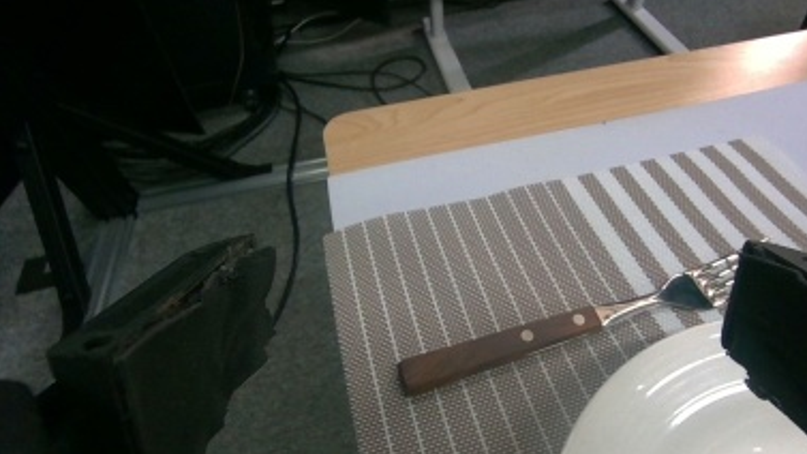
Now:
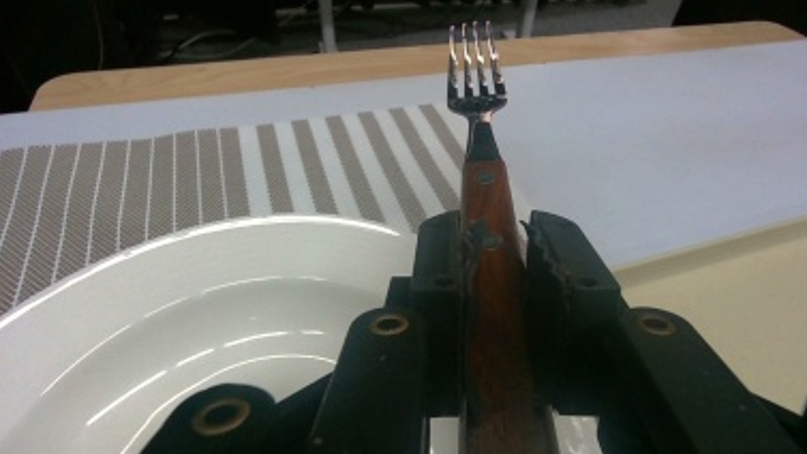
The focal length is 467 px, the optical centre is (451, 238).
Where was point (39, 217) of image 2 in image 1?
[435, 297]
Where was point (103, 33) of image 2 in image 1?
[240, 30]
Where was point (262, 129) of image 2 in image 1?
[586, 180]
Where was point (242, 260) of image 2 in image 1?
[731, 373]
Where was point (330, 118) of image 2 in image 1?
[646, 164]
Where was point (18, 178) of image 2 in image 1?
[393, 252]
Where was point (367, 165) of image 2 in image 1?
[717, 223]
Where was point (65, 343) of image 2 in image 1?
out of view
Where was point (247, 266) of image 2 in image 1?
[736, 380]
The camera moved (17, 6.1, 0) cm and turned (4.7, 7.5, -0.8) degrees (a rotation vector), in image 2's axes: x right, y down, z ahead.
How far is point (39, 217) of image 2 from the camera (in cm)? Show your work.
Same point in image 1: (435, 297)
Lens distortion: small
Corrected for the turn = (435, 297) rotated by (-4.7, -7.5, 0.8) degrees = (371, 337)
Parallax in x = 371 − 39 = 332 px
Pixels from centre = 371 − 451 = -80 px
Depth = (focal length × move right − pixels from centre × move ahead) / parallax = (467 × 17 − (-80) × 0) / 332 = (7939 − 0) / 332 = 7939 / 332 = 23.9 cm
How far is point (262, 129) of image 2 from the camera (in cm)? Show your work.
Same point in image 1: (586, 180)
Lens distortion: small
Corrected for the turn = (586, 180) rotated by (-4.7, -7.5, 0.8) degrees = (522, 221)
Parallax in x = 522 − 262 = 260 px
Pixels from centre = 522 − 451 = 71 px
Depth = (focal length × move right − pixels from centre × move ahead) / parallax = (467 × 17 − 71 × 0) / 260 = (7939 − 0) / 260 = 7939 / 260 = 30.5 cm
